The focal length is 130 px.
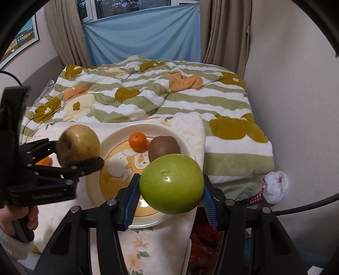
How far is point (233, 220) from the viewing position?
0.183 feet

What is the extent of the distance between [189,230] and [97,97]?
2.683ft

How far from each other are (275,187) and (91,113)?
1.043m

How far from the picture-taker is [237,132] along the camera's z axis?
0.396m

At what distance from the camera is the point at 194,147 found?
0.830 feet

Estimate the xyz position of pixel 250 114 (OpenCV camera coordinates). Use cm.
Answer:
(37.7, -13.8, 50.9)

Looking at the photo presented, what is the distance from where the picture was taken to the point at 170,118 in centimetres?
31.4

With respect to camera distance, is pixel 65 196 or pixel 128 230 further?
pixel 128 230

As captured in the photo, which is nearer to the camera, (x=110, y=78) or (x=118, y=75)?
(x=110, y=78)

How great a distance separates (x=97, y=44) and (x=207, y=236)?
2.050 m

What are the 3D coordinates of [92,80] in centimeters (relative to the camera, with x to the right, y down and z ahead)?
(-58.3, -48.1, 75.8)

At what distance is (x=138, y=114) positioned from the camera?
55.5cm

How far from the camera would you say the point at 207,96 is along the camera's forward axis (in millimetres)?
659

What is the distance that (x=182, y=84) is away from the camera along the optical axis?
28.01 inches

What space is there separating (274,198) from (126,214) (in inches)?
25.56

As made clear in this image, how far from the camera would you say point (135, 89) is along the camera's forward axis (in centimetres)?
72.5

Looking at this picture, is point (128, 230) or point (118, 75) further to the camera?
point (118, 75)
